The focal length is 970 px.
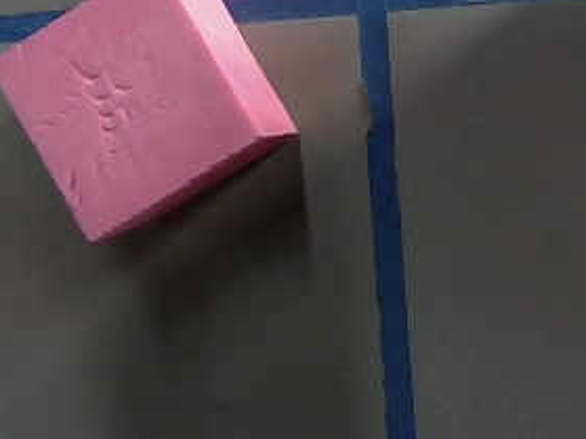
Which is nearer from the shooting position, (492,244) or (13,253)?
(492,244)

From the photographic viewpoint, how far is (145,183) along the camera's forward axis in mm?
291

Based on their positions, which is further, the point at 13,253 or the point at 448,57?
the point at 13,253

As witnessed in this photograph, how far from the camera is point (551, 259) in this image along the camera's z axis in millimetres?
329

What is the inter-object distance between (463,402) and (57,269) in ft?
0.493

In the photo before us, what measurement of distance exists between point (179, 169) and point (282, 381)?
9.9cm

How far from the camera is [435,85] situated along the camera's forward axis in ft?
1.079

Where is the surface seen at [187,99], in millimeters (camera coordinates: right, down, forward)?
(-30, -35, 286)

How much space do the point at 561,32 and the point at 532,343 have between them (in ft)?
0.351

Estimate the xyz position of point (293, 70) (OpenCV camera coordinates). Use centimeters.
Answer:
(0.0, -5.2, 33.7)

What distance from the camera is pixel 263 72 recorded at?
1.102 feet

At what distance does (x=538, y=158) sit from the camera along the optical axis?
1.067 ft

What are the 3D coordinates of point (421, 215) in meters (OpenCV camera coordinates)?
(0.044, -0.001, 0.335)

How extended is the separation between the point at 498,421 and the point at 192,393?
0.108m

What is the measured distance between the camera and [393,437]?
0.346m

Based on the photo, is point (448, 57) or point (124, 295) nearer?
point (448, 57)

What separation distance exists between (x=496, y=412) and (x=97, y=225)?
14.9 centimetres

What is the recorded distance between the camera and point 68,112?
29.2cm

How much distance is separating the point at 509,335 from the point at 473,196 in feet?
0.161

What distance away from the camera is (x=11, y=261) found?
0.364 metres

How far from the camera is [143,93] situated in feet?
0.945
